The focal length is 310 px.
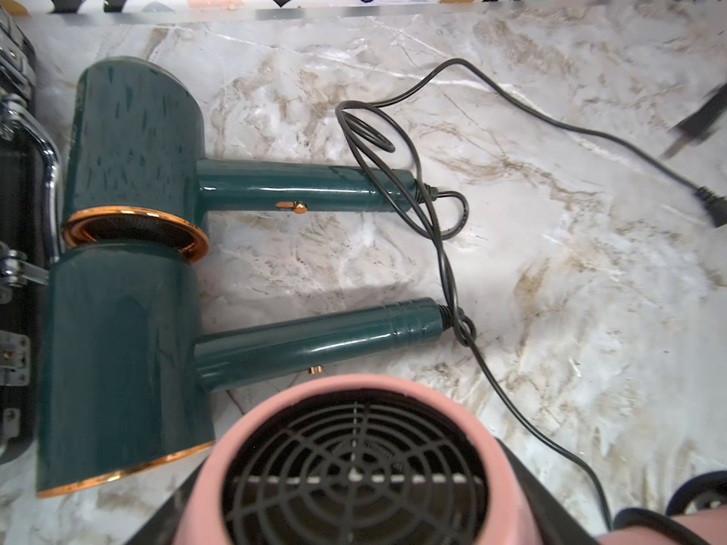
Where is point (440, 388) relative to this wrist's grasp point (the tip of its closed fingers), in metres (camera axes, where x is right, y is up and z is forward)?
(0.061, -0.032, 0.144)

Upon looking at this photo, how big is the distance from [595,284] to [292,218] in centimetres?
29.1

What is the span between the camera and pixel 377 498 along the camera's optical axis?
0.216 feet

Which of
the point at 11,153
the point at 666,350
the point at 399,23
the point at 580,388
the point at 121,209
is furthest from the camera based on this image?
the point at 399,23

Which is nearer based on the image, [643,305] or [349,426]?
[349,426]

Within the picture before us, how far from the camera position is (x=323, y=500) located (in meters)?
0.07

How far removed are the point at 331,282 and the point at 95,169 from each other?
15.7cm

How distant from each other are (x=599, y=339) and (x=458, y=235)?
0.511ft

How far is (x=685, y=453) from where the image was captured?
0.26 metres

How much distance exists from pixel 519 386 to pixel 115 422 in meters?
0.27

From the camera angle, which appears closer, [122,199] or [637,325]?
[122,199]

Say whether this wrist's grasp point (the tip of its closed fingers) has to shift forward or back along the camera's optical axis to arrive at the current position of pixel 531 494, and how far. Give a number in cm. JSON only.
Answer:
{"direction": "back", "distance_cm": 3.1}

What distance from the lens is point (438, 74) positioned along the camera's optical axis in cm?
34.3

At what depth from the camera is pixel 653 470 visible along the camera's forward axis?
25.2 centimetres

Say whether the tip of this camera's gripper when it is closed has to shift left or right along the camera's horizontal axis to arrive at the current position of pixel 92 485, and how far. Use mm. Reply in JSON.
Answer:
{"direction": "left", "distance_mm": 116}

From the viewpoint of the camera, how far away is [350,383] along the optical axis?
86mm

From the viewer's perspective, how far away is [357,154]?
23.9 cm

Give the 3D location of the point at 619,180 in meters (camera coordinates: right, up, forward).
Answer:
(0.286, 0.095, 0.348)

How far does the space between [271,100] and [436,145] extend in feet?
0.54

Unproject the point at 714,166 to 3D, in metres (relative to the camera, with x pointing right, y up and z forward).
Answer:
(0.435, 0.123, 0.391)

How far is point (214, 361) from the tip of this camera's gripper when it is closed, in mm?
118

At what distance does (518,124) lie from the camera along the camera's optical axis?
1.128ft

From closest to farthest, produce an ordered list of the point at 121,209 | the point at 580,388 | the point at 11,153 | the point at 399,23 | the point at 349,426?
the point at 349,426, the point at 121,209, the point at 11,153, the point at 580,388, the point at 399,23

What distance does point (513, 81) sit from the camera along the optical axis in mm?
364

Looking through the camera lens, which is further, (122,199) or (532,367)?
(532,367)

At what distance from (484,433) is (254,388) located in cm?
18.0

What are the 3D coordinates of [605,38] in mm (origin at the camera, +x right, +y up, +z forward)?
(324, 294, 427)
